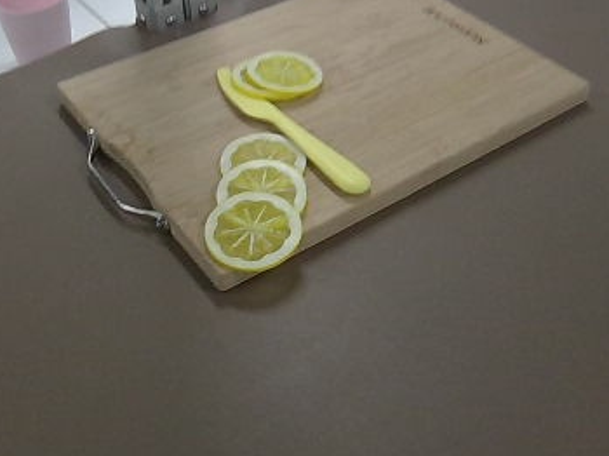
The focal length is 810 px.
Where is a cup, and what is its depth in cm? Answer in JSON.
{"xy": [32, 0], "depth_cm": 80.5}
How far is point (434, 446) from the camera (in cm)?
40.6
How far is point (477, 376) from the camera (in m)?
0.43
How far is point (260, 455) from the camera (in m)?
0.40
